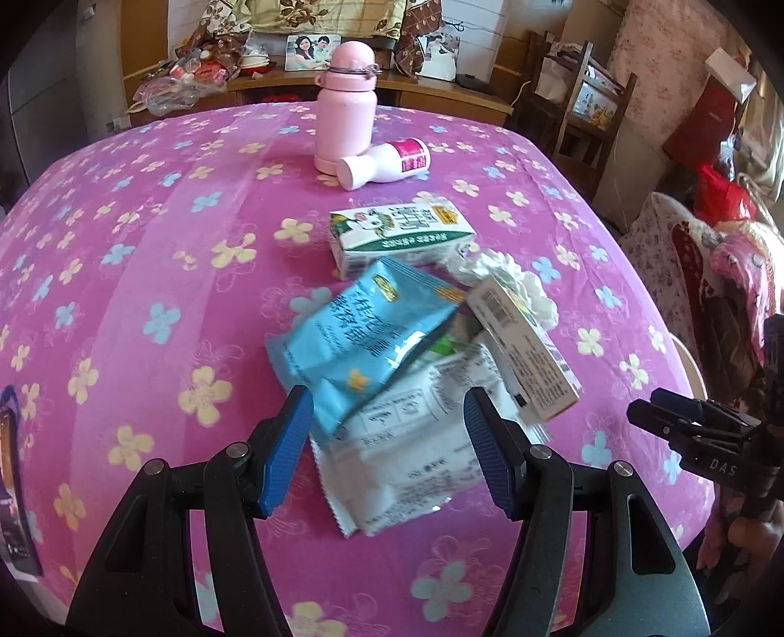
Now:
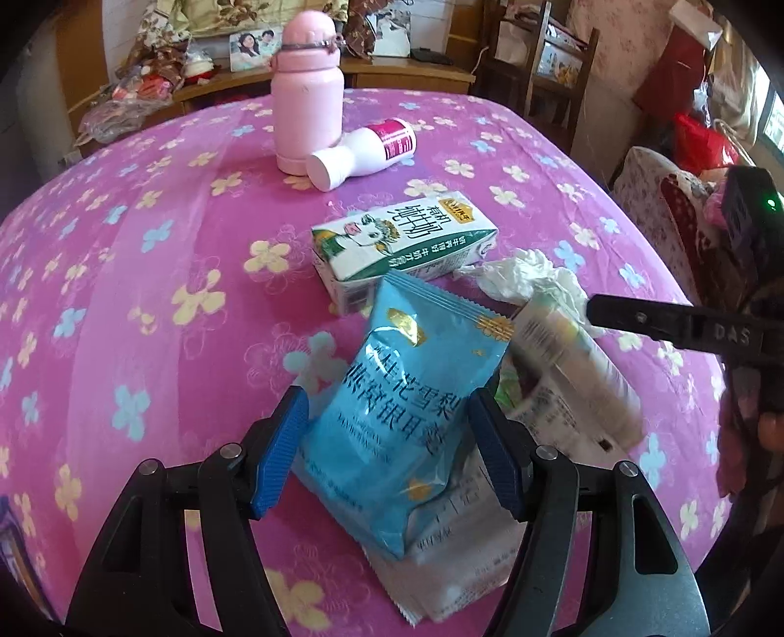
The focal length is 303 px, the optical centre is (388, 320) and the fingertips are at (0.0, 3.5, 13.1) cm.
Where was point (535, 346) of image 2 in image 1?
[480, 315]
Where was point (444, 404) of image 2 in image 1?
[394, 331]
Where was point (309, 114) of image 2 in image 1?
[345, 126]
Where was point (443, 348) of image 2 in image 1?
[408, 305]
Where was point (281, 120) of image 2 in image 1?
[321, 128]
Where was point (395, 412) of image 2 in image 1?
[360, 335]
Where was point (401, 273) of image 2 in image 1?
[391, 255]
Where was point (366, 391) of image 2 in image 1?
[342, 314]
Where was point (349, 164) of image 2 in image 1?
[371, 171]
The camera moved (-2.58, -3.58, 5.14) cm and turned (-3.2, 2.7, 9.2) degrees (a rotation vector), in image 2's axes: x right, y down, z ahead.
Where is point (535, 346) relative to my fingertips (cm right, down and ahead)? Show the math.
Same point in image 1: (480, 315)
Lens distortion: too large to triangulate
Depth by eye: about 14.6 cm
Right of the camera: about 7.8 cm
Down from the camera: about 1.4 cm
From the fingertips = (right, down, depth) - fingertips = (7.8, 1.4, 14.6) - (0.0, 3.5, 13.1) = (7.8, -2.1, 1.5) cm
Would the fingertips close on that exact spot? no
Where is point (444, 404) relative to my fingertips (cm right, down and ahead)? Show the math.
Same point in image 1: (394, 331)
Lens distortion: small
With the camera's turn undone = (394, 331) rotated by (3.2, -2.7, -9.2) degrees = (380, 314)
Disparity in y = 314 - 404 = -90 px
Pixels from centre = 314 - 320 = -6 px
Depth = (focal length * move down - pixels from centre * move ahead) / disparity = (303 * (-3.58) - (-6) * 5.14) / (-90) = (-1084.74 - (-30.84)) / (-90) = -1053.9 / (-90) = 11.7 cm
Right of the camera: about 2.3 cm
Down from the camera: about 3.4 cm
From the fingertips = (right, down, depth) - fingertips = (2.3, 3.4, 11.7) - (0.0, 3.5, 13.1) = (2.3, -0.1, -1.4) cm
Would the fingertips close on that exact spot? maybe
